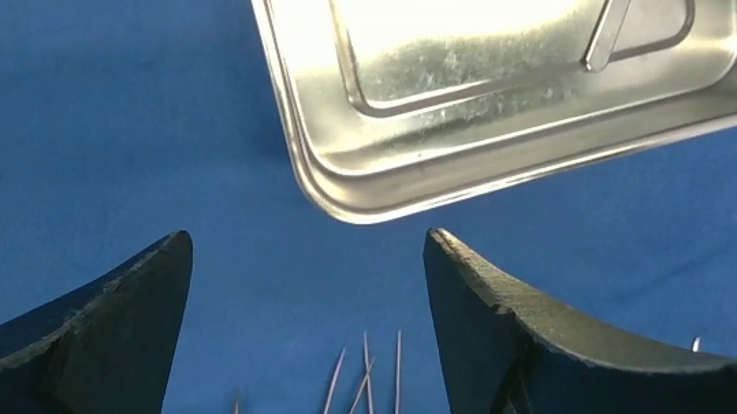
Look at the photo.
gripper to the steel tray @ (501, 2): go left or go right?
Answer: right
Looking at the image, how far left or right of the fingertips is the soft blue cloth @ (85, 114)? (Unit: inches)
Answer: 4.0 in left
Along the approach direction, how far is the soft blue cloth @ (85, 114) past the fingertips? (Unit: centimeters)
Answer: 8.6 cm
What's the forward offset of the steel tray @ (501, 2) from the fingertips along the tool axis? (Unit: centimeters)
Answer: 13.2 cm
